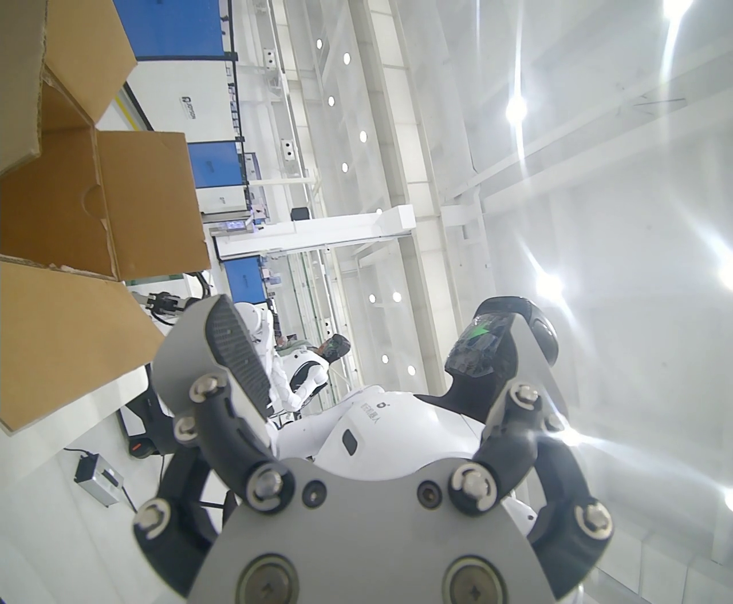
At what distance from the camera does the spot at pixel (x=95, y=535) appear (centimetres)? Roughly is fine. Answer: 106 centimetres
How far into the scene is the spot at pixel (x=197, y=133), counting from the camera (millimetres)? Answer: 3242 millimetres
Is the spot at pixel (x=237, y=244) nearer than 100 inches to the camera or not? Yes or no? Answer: no
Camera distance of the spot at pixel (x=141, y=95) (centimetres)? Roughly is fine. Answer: 253 centimetres
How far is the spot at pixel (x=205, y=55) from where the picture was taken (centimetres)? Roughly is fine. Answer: 225 centimetres
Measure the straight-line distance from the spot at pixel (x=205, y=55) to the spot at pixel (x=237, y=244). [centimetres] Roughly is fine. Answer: 425 centimetres
